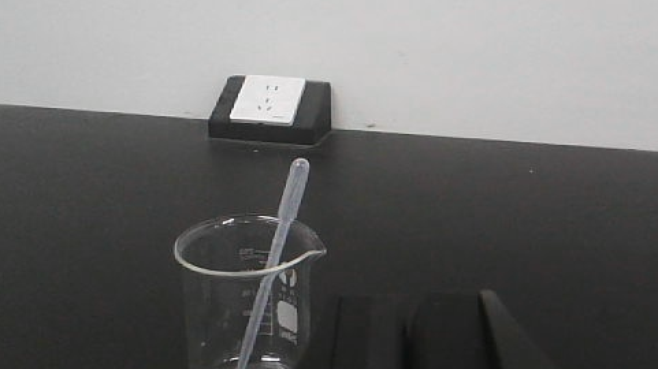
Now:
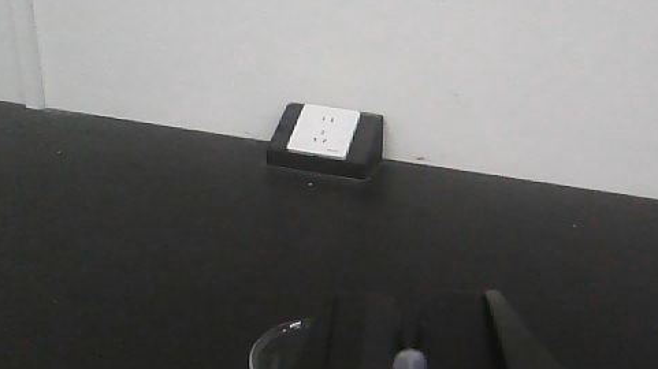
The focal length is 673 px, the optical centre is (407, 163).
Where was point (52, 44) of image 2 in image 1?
out of view
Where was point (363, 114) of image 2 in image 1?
[308, 81]
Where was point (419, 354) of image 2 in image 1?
on the gripper
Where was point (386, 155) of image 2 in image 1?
[335, 123]
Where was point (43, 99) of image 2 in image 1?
out of view
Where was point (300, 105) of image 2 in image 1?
[242, 77]
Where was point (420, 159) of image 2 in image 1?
[370, 126]
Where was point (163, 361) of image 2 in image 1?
[91, 297]
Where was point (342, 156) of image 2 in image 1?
[288, 122]
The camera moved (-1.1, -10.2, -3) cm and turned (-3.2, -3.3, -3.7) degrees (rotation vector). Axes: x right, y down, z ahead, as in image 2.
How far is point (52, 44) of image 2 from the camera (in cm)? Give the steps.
In image 1: out of view, so can't triangulate
Depth ~ 104.2 cm
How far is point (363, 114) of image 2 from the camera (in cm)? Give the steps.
In image 1: (308, 81)
Lens distortion: small
With the camera's turn undone = (308, 81) rotated by (3.2, 3.3, 3.7) degrees = (353, 38)
Disparity in y = 38 - 114 = -76 px
Pixels from centre = 38 - 163 = -125 px
Depth = (focal length * move down - pixels from centre * move ahead) / disparity = (673 * (-10.2) - (-125) * (-3)) / (-76) = (-6864.6 - 375) / (-76) = -7239.6 / (-76) = 95.3 cm
